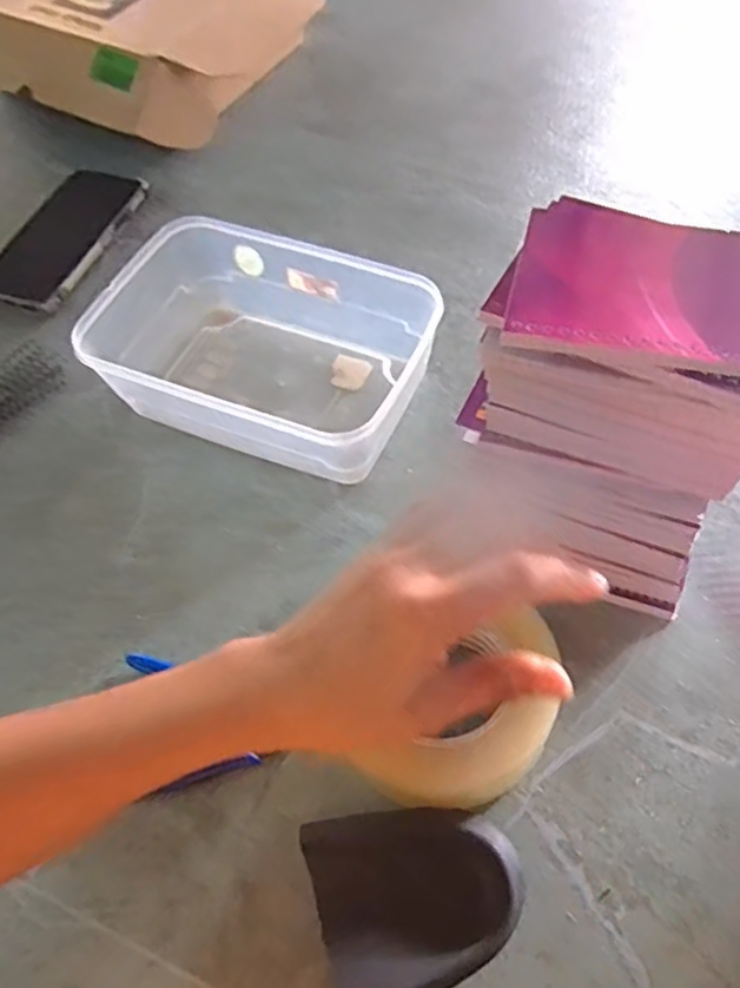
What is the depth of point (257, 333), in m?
0.498
